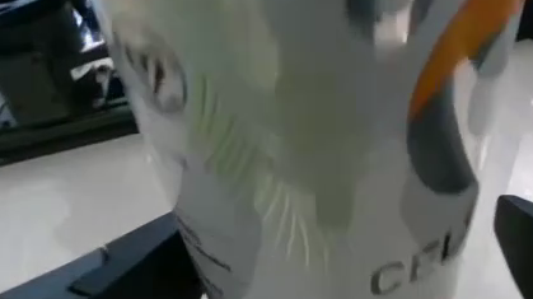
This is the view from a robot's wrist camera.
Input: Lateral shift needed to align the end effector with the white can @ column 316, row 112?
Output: left 10 mm
